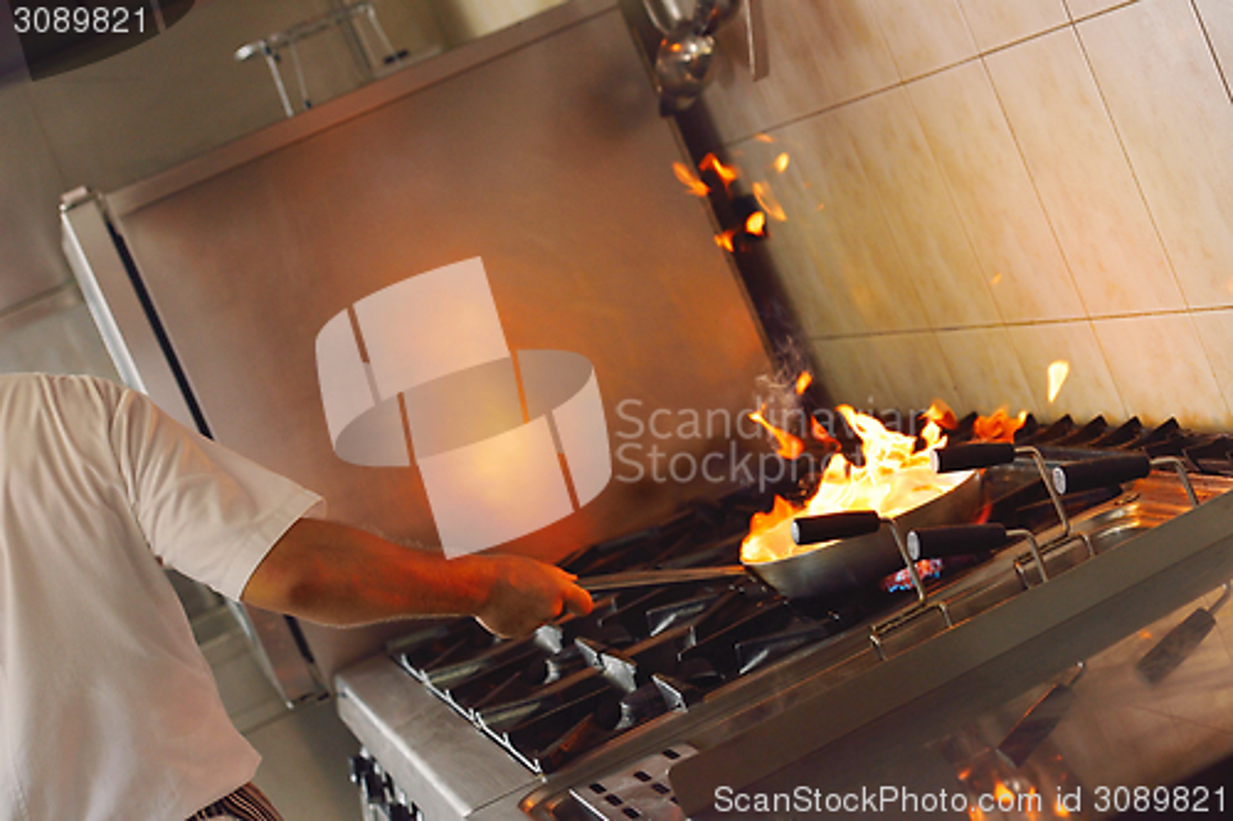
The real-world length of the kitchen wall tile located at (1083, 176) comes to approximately 0.34 m.
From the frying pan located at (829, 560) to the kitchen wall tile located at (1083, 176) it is 0.55 m.
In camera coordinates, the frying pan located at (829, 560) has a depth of 1.72 m.
